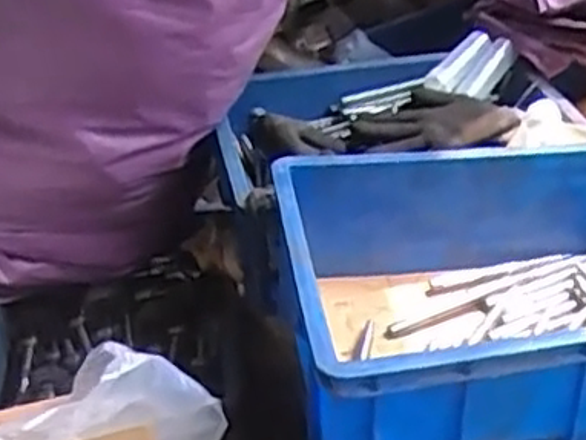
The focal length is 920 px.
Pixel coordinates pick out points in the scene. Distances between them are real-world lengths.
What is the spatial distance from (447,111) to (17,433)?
1.910 ft

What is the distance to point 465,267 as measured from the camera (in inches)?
36.48

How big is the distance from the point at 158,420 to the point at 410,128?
0.457 meters

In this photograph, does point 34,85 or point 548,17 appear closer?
point 34,85

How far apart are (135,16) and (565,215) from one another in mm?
458

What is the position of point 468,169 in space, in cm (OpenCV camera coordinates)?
(16.7, -4.8, 86.5)

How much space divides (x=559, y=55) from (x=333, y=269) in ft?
1.325

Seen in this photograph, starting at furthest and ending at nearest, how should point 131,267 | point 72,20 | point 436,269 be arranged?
1. point 131,267
2. point 436,269
3. point 72,20

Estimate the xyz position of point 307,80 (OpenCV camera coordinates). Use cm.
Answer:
(1.8, -17.0, 111.7)

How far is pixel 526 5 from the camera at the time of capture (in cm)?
109.4

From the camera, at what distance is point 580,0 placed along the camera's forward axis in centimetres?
104.0

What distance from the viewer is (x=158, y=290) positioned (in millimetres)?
1244

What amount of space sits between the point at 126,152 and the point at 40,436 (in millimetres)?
338

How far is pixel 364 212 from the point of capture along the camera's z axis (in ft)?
2.852

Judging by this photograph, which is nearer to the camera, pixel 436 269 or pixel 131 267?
pixel 436 269

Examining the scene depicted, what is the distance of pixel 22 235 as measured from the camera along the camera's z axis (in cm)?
104.9

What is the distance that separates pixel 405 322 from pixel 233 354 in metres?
0.297

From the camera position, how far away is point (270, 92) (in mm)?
1082

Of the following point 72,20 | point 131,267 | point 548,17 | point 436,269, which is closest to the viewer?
point 72,20

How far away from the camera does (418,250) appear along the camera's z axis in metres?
0.912

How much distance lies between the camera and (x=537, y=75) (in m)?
1.080

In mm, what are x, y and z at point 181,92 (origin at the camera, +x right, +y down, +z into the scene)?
(-108, -125, 907)
